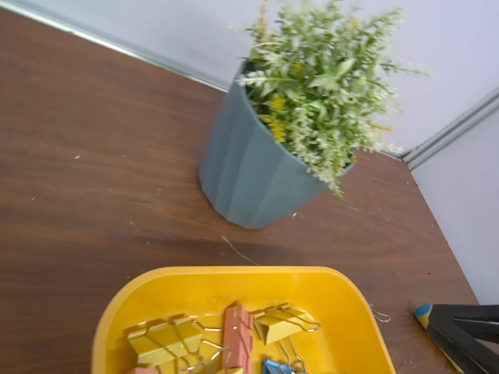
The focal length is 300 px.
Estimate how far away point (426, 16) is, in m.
0.456
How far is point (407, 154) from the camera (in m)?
0.732
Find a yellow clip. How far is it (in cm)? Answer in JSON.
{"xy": [162, 340], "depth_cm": 22.8}
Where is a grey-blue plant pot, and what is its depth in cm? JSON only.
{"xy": [255, 182], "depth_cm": 27.7}
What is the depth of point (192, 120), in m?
0.385
